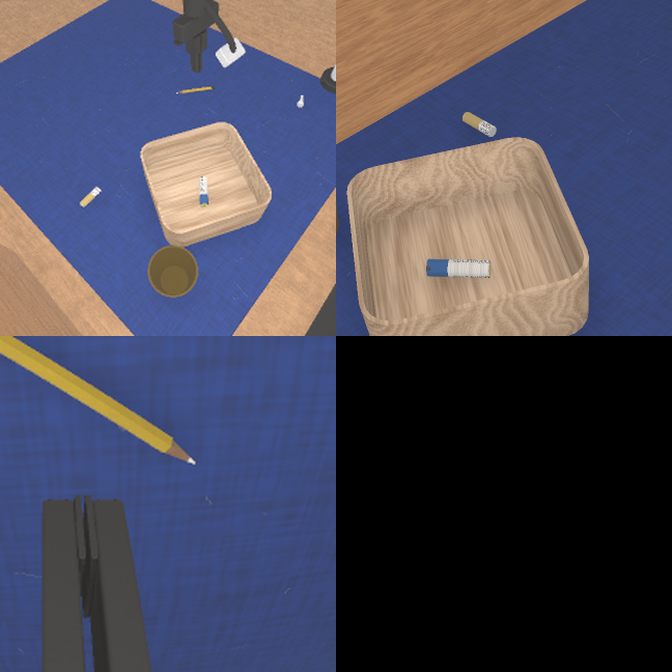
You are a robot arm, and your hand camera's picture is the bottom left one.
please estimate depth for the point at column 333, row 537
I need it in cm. around 24.5 cm
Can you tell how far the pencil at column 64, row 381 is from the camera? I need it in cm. around 15.0 cm
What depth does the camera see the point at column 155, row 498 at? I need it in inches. around 8.0 in
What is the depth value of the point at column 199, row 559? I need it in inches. around 9.3 in
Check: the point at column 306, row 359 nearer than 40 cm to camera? yes
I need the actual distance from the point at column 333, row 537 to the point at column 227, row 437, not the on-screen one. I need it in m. around 0.098 m
